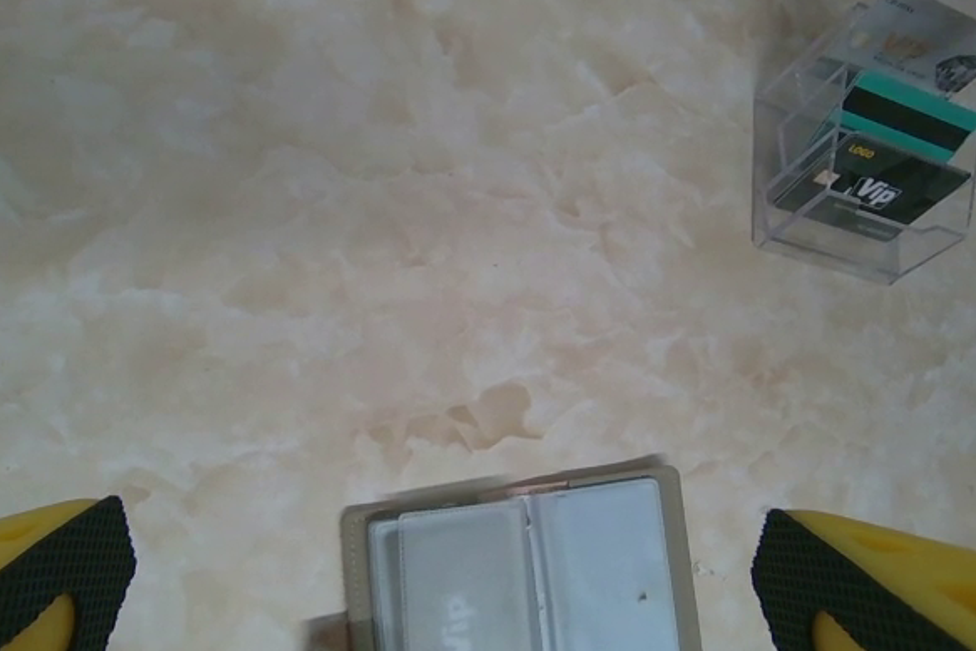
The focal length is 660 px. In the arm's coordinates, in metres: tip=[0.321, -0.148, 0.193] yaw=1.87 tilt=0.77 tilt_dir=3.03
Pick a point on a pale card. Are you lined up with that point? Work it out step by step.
Pale card: pixel (454, 603)
Spot straight below the gripper: (277, 485)
Error right in the image ≈ 0.071 m
Error up in the image ≈ -0.045 m
Image right, in the arm's axes = (cos(yaw), sin(yaw)) = (cos(1.87), sin(1.87)) = (-0.295, 0.956)
Image up, in the arm's axes = (-sin(yaw), cos(yaw)) = (-0.956, -0.295)
Move = error right · image right + error up · image up = 0.071 · (-0.295, 0.956) + (-0.045) · (-0.956, -0.295) = (0.022, 0.081) m
New position = tip + move = (0.321, -0.148) + (0.022, 0.081) = (0.343, -0.067) m
Length of the move = √(0.022² + 0.081²) = 0.084 m
Lined up (within 0.02 m)? 0.084 ≥ 0.02, so no
